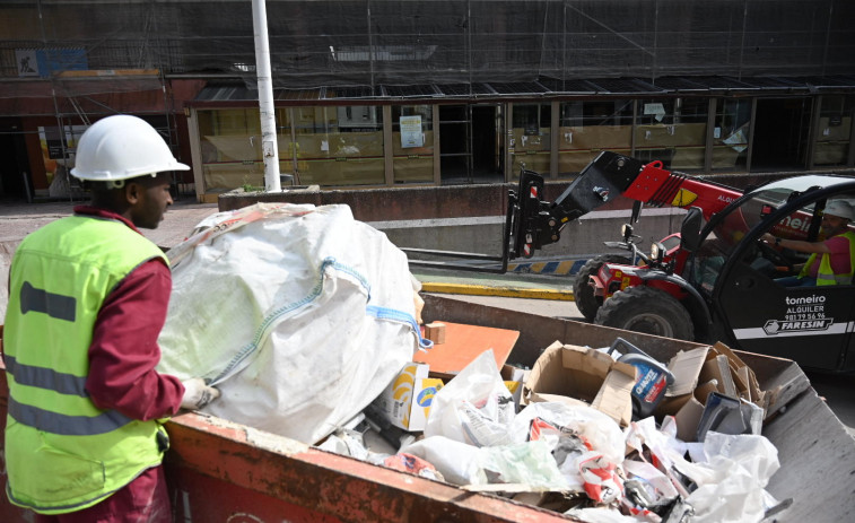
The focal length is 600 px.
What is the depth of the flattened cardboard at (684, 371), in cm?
340.0
